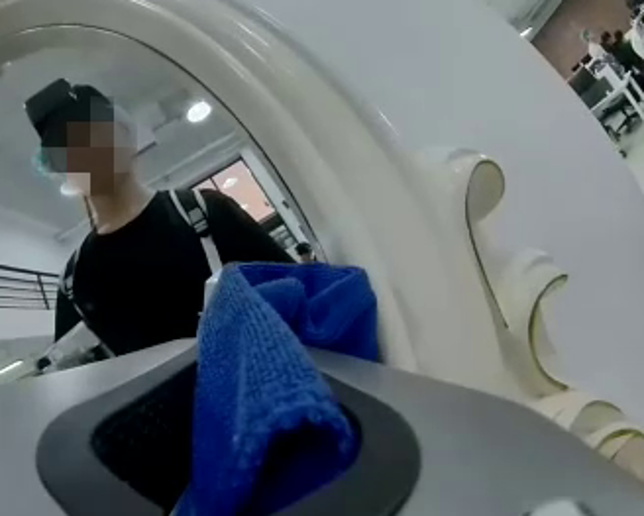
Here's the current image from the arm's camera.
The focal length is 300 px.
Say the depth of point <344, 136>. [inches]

4.7 in.

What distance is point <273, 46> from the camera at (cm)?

12.0 cm.

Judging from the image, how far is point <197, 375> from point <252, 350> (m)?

0.021 m.

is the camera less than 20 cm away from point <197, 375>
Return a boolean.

True

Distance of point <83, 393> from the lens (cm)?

5.8 cm.

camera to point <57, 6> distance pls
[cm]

11.7 cm.

